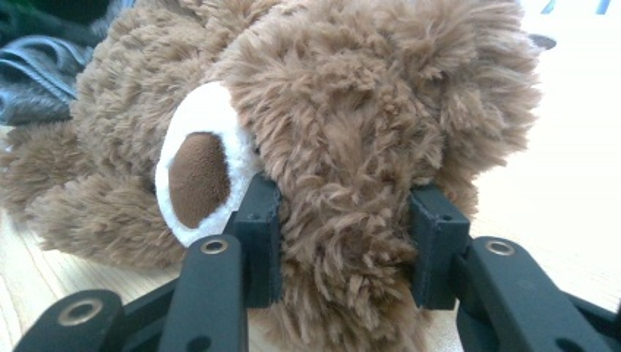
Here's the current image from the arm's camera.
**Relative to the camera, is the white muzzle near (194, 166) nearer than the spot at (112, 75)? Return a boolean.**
true

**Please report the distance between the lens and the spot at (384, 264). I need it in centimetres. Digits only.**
8.4

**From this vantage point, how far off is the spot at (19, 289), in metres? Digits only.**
0.193

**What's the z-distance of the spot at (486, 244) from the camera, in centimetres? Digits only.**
7.1

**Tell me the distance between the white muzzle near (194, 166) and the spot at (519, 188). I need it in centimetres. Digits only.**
17.3

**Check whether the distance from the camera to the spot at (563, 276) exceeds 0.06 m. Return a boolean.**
true

